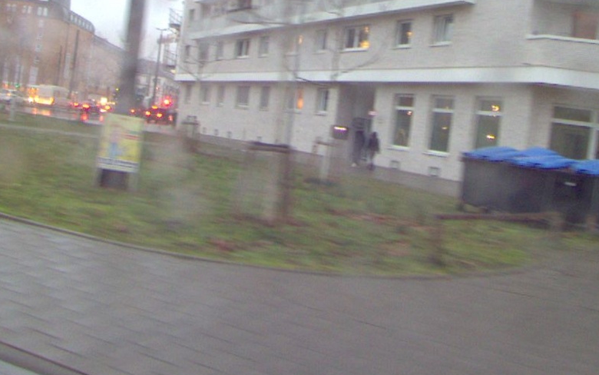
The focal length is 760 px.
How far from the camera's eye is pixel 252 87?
48.9 meters

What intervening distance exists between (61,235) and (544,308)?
16.6 ft

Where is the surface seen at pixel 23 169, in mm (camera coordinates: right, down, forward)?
(-5076, -322, 13826)

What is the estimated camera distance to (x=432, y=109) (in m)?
32.4

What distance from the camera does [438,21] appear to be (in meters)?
31.7

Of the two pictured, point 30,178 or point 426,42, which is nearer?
point 30,178

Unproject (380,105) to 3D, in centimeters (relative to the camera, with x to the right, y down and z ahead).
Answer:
(381, -371, 3560)

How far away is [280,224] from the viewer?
994 cm

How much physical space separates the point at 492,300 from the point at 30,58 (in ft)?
21.2

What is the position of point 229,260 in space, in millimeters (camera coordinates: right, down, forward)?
(-740, 731, 7988)

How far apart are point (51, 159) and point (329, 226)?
302 inches

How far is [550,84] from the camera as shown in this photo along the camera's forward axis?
26295 millimetres

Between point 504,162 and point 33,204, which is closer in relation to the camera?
point 33,204

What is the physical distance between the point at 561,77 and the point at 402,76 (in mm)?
8573

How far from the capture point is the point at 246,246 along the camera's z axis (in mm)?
8716

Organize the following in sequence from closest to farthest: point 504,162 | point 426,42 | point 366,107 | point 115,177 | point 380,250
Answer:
point 380,250 < point 115,177 < point 504,162 < point 426,42 < point 366,107

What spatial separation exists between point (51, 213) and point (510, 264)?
602 centimetres

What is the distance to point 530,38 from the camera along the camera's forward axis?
87.5ft

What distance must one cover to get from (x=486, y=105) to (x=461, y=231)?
18.1 meters

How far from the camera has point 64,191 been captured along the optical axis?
1182 centimetres

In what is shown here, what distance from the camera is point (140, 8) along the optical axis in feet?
40.0

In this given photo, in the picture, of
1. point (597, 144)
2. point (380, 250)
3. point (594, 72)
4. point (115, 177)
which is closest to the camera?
point (380, 250)

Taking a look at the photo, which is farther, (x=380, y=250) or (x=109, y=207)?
(x=109, y=207)
